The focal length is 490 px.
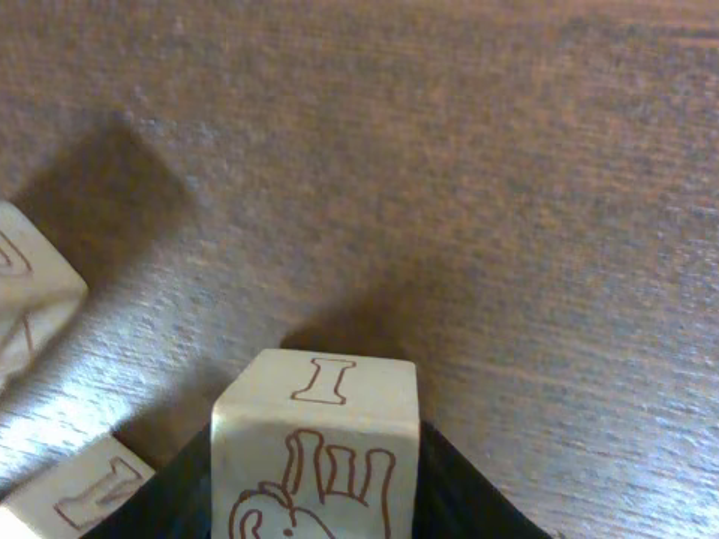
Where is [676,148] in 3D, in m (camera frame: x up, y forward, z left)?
(0.020, 0.085, -0.052)

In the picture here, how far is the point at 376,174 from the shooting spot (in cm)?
9.3

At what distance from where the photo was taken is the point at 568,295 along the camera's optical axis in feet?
0.295

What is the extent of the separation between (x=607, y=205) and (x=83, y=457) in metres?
0.114

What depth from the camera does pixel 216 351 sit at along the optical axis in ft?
0.337

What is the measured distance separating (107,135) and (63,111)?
1.2 centimetres

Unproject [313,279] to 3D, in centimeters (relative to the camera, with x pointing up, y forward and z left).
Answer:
(-0.2, 9.7, 0.9)

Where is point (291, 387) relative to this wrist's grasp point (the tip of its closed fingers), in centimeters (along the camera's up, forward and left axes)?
(1.5, -1.6, 0.3)

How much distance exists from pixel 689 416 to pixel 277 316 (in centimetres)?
7.7

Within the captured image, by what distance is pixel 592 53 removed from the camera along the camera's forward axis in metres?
0.085

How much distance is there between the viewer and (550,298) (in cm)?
9.1

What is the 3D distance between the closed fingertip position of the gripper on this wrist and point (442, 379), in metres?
0.028

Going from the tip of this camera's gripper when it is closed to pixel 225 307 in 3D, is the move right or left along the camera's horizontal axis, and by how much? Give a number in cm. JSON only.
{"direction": "left", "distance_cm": 2.0}

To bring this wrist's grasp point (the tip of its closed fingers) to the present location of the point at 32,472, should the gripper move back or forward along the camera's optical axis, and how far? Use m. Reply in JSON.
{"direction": "forward", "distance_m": 0.021}

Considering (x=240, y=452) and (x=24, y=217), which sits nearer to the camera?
(x=240, y=452)

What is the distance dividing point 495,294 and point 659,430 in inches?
1.46

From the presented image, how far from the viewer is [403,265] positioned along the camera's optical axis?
94 mm

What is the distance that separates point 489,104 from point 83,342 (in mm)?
101

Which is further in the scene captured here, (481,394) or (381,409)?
(481,394)

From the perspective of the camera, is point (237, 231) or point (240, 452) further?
point (237, 231)

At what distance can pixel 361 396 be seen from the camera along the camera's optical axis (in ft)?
0.256

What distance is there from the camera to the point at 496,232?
0.091m

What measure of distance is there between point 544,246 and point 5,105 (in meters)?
0.119

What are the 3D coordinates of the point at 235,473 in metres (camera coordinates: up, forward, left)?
(-0.030, 0.070, 0.018)

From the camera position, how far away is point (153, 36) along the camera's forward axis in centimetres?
9.6
